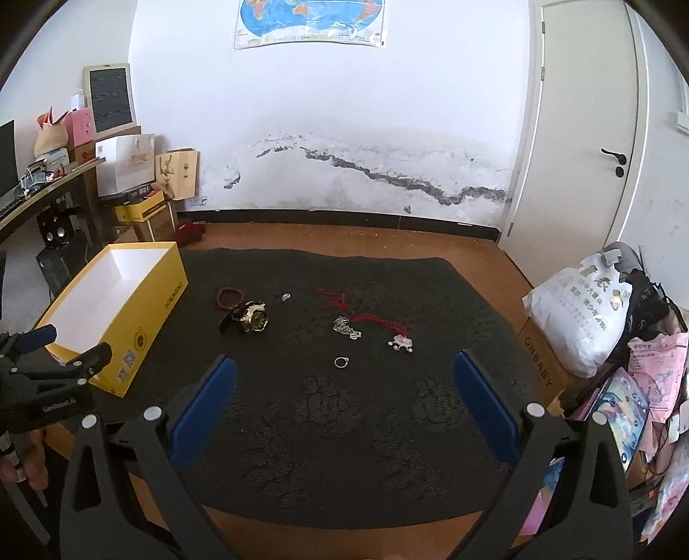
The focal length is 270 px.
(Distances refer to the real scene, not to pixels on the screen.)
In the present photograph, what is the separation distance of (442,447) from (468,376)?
0.27 metres

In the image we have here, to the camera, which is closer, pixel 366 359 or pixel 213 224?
pixel 366 359

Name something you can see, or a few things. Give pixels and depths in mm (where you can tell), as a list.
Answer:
- door [603,129]
- silver chain [345,327]
- white sack [577,310]
- wall [215,93]: 1212 mm
- red bead bracelet [230,297]
- black mat [344,422]: 315 mm

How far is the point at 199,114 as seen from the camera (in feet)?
4.21

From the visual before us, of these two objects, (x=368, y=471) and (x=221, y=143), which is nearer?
(x=368, y=471)

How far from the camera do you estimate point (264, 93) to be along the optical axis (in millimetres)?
1256

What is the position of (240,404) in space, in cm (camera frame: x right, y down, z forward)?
(-14.8, 17.1, 31.9)

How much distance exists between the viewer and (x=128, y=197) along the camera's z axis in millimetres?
1016

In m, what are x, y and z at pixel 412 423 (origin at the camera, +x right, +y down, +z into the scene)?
(0.090, 0.192, 0.316)

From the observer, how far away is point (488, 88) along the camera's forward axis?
117.3 centimetres

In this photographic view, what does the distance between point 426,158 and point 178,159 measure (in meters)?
1.62

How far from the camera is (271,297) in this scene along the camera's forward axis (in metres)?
0.51

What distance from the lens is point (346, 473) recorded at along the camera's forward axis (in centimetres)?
25.7

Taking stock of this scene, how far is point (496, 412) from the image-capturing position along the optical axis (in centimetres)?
7.0

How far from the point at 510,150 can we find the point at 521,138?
0.445 feet

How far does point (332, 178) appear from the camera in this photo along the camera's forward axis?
5.280 ft

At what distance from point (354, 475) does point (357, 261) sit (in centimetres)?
46.8
